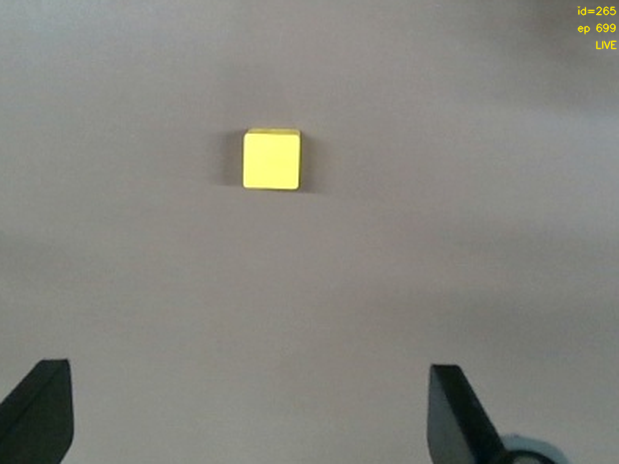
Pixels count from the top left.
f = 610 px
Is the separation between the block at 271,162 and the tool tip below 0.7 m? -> Yep.
